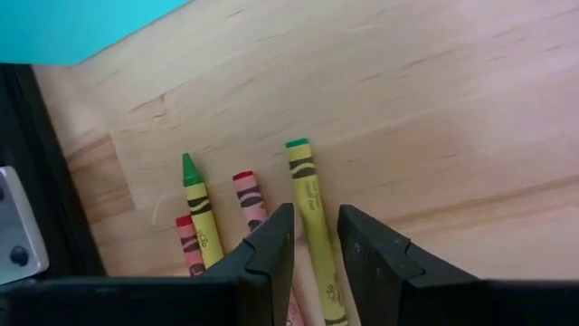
(1) In a vertically flipped version of this photo, is the red crayon at (185, 229) on the right or left?
Solution: left
(2) Going sideways from the left border of the picture to the yellow-green crayon at (302, 167), would the path cross the red crayon at (185, 229)'s horizontal position?
Solution: yes
